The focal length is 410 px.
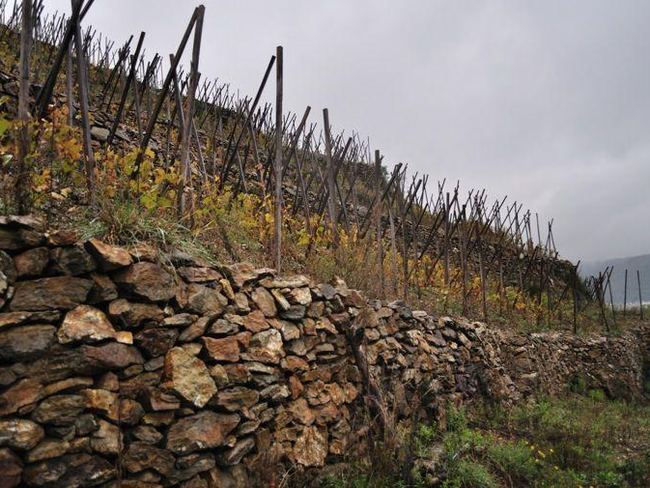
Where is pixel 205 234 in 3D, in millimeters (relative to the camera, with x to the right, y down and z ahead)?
(-1282, -103, 4291)

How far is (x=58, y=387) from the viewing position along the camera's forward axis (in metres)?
2.19

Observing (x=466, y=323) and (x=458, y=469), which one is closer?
(x=458, y=469)

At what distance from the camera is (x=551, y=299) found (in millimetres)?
11791

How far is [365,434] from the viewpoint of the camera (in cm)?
391

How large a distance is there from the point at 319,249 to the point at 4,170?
4030mm

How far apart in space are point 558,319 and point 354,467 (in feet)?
30.7

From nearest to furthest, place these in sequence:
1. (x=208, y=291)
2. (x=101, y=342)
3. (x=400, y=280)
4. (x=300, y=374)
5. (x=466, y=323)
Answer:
(x=101, y=342), (x=208, y=291), (x=300, y=374), (x=466, y=323), (x=400, y=280)

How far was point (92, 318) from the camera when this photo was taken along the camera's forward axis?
2386 millimetres

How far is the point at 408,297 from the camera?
693cm

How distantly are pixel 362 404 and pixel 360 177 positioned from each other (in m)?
16.4

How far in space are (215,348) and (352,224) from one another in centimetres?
886

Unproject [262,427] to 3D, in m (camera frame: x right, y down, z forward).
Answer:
(-0.50, 1.46, 3.22)

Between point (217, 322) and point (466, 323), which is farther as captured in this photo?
point (466, 323)

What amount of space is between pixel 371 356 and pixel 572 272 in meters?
9.34

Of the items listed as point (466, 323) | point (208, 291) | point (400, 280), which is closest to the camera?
point (208, 291)

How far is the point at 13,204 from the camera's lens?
8.27 feet

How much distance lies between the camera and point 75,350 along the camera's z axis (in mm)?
2270

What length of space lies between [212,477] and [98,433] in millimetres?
877

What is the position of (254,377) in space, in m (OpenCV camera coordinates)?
(-0.57, 1.07, 3.23)

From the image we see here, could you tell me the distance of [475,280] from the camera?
32.2ft

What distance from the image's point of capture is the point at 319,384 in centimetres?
391

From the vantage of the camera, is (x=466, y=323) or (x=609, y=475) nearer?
(x=609, y=475)
